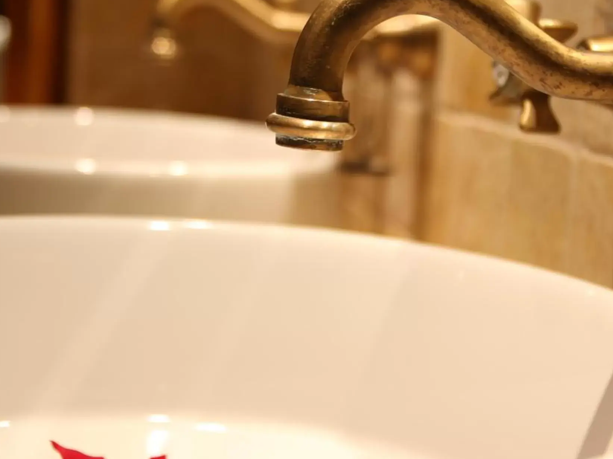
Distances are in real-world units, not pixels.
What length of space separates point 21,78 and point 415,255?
1.25 meters

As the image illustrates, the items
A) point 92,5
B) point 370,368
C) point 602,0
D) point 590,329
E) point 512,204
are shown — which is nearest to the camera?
point 590,329

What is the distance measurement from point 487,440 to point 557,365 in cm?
5

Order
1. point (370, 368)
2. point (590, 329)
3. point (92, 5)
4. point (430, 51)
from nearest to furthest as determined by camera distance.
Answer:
point (590, 329), point (370, 368), point (430, 51), point (92, 5)

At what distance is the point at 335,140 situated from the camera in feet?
1.29

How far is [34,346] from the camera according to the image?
56 cm

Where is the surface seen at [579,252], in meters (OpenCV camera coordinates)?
(0.17, 0.01, 0.68)

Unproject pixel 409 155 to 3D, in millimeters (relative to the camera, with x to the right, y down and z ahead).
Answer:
(97, -69, 1025)

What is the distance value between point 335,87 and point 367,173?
635 millimetres

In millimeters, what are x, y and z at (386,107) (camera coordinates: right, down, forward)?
(80, -121, 1083)

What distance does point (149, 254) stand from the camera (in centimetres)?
57

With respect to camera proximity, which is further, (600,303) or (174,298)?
(174,298)

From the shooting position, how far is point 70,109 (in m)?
1.13

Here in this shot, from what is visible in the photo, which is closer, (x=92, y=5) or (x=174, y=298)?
(x=174, y=298)

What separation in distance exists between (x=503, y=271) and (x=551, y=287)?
32mm

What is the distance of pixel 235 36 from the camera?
165cm

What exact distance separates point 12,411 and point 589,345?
29 centimetres

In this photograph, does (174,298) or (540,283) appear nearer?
(540,283)

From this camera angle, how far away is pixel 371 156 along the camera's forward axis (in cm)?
110

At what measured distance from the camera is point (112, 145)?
1071 millimetres

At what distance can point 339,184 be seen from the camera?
853 millimetres

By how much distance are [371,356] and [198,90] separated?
1.17 meters

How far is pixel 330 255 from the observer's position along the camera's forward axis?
1.84 feet
